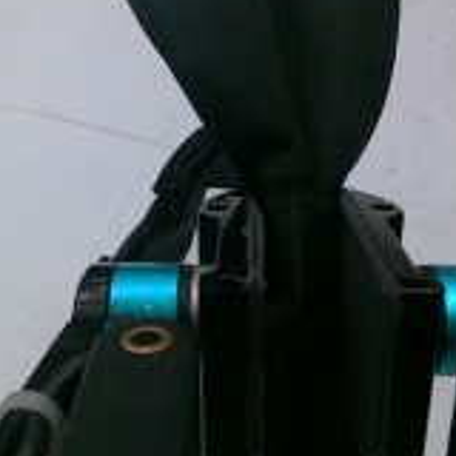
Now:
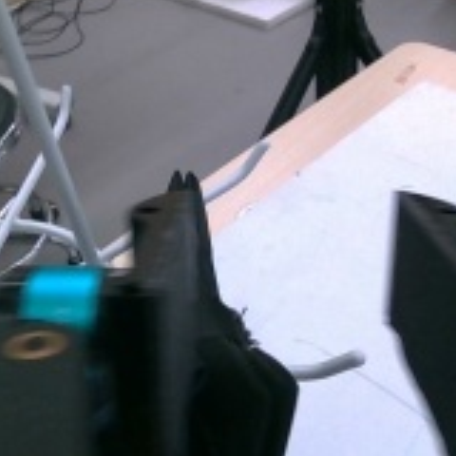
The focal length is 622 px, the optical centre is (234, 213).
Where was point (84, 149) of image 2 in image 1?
out of view
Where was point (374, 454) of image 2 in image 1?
[99, 199]
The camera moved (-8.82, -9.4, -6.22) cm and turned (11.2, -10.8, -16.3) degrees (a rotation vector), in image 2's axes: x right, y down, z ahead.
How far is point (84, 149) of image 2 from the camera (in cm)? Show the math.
In image 1: out of view, so can't triangulate
Depth by eye ≈ 172.3 cm
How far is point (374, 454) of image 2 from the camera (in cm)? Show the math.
In image 1: (99, 199)
Lens distortion: small
With the camera's turn undone = (99, 199) rotated by (-11.2, 10.8, 16.3) degrees = (208, 299)
Disparity in x = 208 - 374 = -166 px
Pixels from centre = 208 - 234 = -26 px
Depth = (focal length × move right - pixels from centre × move ahead) / disparity = (622 × (-8.82) - (-26) × (-6.22)) / (-166) = (-5486.04 - 161.72) / (-166) = -5647.76 / (-166) = 34.0 cm
